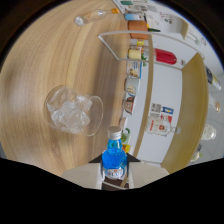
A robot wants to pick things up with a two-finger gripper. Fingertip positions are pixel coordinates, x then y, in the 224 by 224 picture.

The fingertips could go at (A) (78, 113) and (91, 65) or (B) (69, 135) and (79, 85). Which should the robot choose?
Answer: B

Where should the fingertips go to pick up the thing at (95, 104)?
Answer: [[67, 136], [80, 86]]

